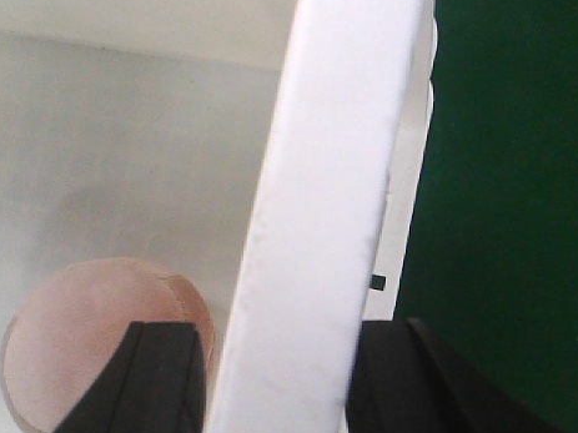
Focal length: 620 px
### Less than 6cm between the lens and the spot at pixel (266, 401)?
no

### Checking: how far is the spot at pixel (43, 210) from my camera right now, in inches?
It's 13.2in away.

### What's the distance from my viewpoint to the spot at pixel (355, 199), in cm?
8.3cm from the camera.

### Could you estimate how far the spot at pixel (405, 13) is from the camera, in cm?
That's 8.3cm.

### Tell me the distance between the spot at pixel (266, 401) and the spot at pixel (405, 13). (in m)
Roughly 0.054m.

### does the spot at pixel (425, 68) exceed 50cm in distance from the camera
no

